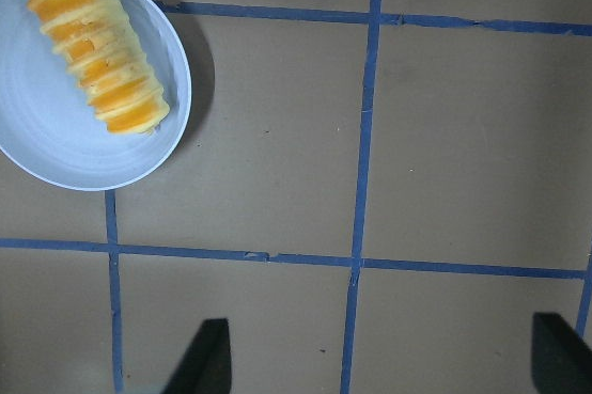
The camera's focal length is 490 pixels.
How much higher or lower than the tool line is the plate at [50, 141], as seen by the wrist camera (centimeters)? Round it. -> 4 centimeters up
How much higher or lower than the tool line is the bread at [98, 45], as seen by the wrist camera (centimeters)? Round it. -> 12 centimeters up
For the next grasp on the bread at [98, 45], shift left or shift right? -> left
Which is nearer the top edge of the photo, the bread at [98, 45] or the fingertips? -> the bread at [98, 45]
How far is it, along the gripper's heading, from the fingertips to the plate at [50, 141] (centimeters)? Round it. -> 31 centimeters
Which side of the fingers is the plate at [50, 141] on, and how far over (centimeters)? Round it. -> 29 centimeters left
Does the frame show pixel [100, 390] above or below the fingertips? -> below
